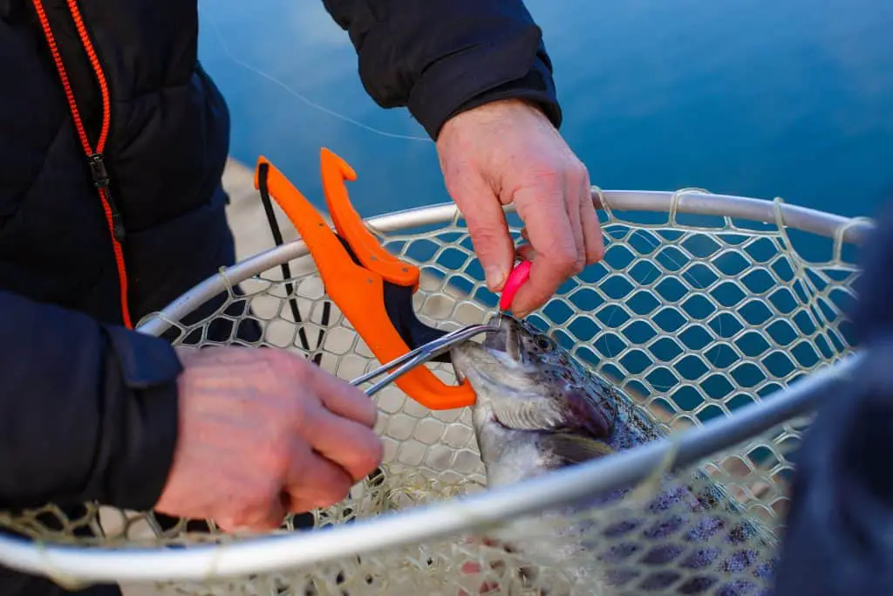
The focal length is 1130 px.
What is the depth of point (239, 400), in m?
0.611
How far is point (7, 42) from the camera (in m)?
0.781
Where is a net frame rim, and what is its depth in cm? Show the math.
Pixel: (602, 202)
Edges: (141, 321), (864, 219)
Apparent size = sqrt((864 - 141)^2 + (321 - 219)^2) = 730 px
Real size: about 53.0 cm
Depth = focal length * real size / apparent size = 1130 * 53.0 / 730 = 82.0 cm
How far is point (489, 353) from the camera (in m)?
0.840
